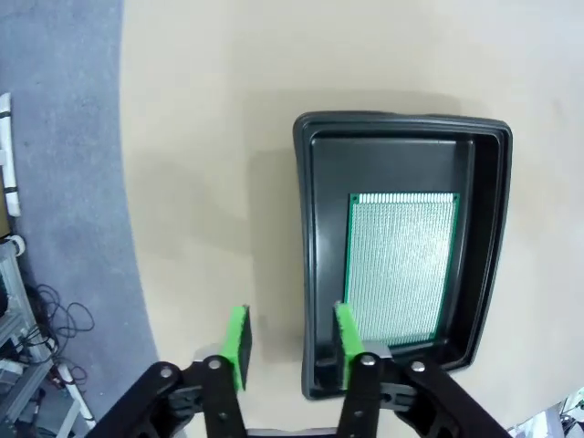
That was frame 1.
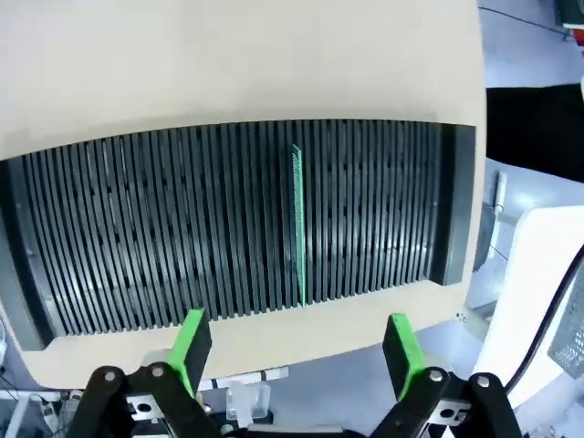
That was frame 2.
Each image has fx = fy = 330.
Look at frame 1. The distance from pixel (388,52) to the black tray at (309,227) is 11.8 cm.
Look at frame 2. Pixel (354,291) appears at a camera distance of 33.5 cm.
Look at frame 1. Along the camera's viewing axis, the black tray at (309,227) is 17.3 cm out.
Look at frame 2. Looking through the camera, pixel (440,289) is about 40.5 cm away.
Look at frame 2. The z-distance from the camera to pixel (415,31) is 29.2 cm.
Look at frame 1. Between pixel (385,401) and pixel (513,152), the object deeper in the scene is pixel (513,152).
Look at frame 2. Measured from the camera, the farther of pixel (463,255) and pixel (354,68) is pixel (463,255).
